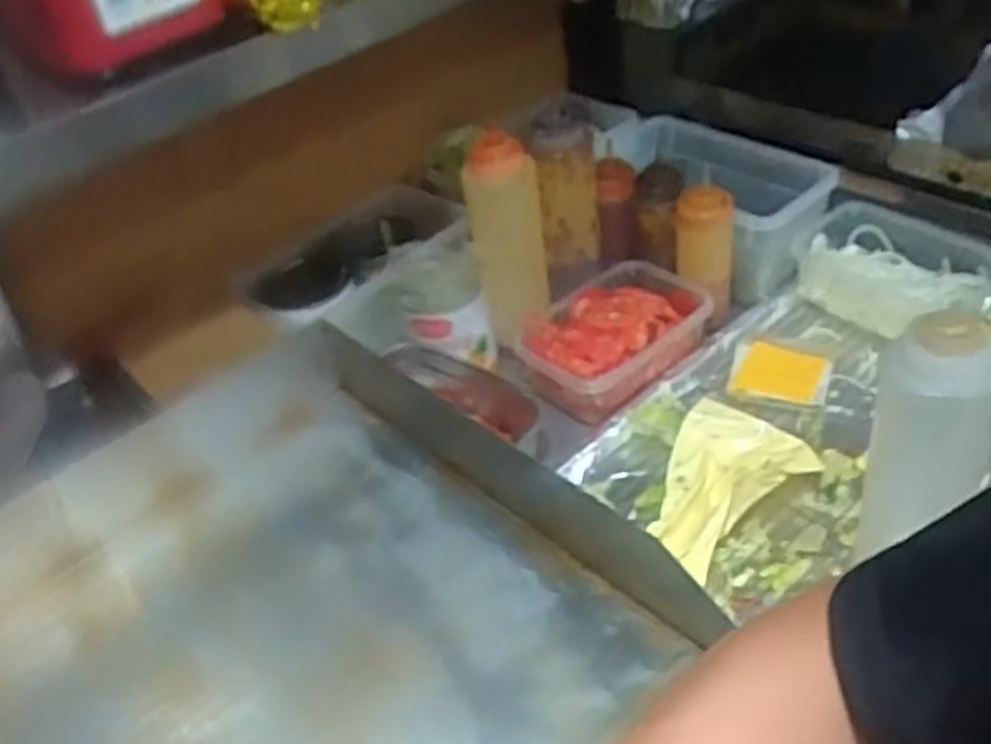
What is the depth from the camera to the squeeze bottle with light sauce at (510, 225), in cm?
93.1
